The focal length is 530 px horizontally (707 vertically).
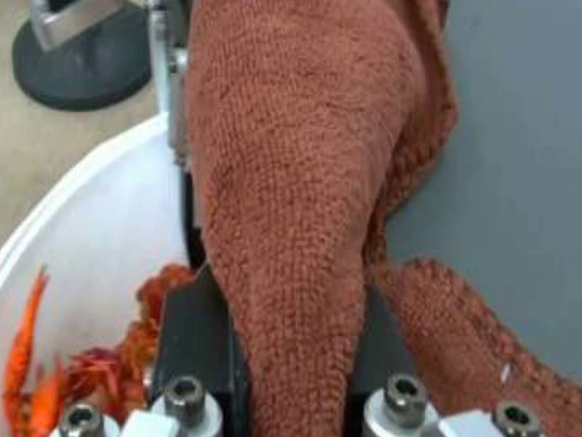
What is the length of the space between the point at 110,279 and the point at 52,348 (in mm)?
42

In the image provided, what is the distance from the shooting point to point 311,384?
9.7 cm

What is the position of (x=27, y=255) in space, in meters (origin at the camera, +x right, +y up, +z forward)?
(-0.123, -0.013, 0.231)

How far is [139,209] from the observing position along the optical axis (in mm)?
280

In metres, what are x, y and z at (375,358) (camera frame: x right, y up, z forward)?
(0.016, -0.021, 0.104)

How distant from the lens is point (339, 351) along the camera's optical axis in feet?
0.330

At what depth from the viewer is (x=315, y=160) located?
118mm

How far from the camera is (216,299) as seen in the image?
113 mm

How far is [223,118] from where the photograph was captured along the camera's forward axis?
12.6cm

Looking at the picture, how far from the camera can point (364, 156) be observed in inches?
4.95

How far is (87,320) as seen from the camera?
260mm

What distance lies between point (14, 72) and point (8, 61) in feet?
0.226

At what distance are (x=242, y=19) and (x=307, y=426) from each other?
0.270ft

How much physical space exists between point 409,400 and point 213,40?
86 millimetres

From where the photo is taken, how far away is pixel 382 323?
111mm

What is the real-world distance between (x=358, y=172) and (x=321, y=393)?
1.64 inches

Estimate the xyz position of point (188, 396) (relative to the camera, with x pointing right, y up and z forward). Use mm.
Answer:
(-18, -24, 89)
